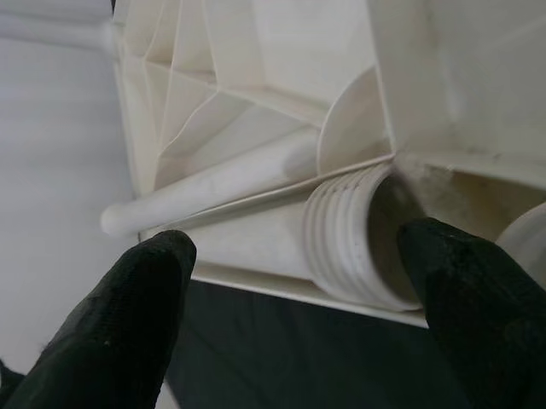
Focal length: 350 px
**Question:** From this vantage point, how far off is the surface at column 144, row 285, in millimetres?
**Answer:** ~69mm

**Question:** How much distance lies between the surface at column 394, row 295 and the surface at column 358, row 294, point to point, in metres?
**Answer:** ~0.012m

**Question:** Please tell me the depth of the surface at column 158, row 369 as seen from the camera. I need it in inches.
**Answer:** ~2.8in

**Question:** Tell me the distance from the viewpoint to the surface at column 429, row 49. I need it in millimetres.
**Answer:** ~121mm

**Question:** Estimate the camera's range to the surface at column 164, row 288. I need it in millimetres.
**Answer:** ~76mm

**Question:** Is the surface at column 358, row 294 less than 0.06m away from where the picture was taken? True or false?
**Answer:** False

